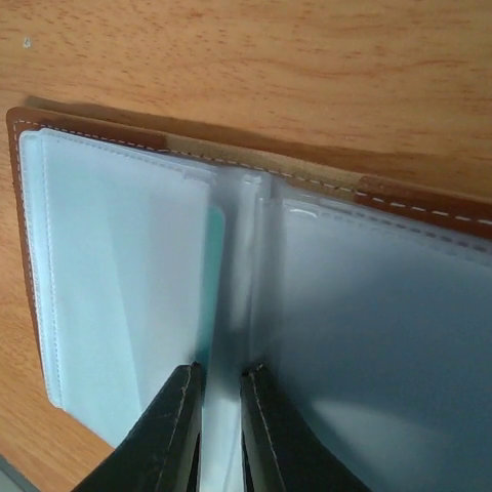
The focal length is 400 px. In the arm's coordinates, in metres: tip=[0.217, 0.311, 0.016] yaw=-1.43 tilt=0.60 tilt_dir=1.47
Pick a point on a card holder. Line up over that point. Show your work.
Card holder: at (400, 327)
Where the gripper would land: (221, 385)
Error right in the picture: about 0.036 m
Error up in the picture: about 0.027 m
Picture right, in the arm's axes = (cos(yaw), sin(yaw)) = (cos(-1.43), sin(-1.43)) = (0.140, -0.990)
Picture up, in the arm's axes = (-sin(yaw), cos(yaw)) = (0.990, 0.140)
Move = error right * picture right + error up * picture up = 0.036 * (0.140, -0.990) + 0.027 * (0.990, 0.140) = (0.032, -0.032) m
Goal = tip + move = (0.217, 0.311) + (0.032, -0.032) = (0.249, 0.279) m
Length of the move = sqrt(0.032^2 + (-0.032)^2) = 0.045 m
Already lined up (within 0.02 m)? 0.045 >= 0.02, so no
